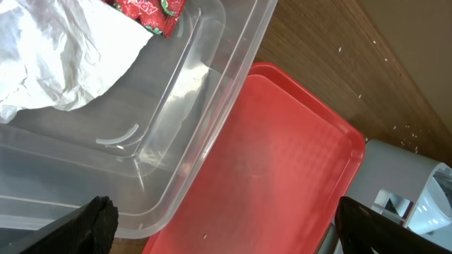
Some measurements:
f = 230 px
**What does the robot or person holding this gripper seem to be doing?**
It seems to be handling or sorting items around the containers on a wooden surface, though the exact task isn't clear.

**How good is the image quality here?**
Fairly clear but low resolution, with some glare.

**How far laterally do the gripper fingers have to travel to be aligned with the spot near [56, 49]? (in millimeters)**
Left by 113 millimetres

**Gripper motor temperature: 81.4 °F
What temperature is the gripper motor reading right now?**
The gripper motor is reading 81.4 °F.

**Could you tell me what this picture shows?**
A view from above of a clear plastic bin holding a shiny silvery packet and a red wrapper, beside a red tray and a grey object on a brown wooden surface, with dark gripper tips at the lower edges.

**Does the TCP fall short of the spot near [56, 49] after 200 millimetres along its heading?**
No

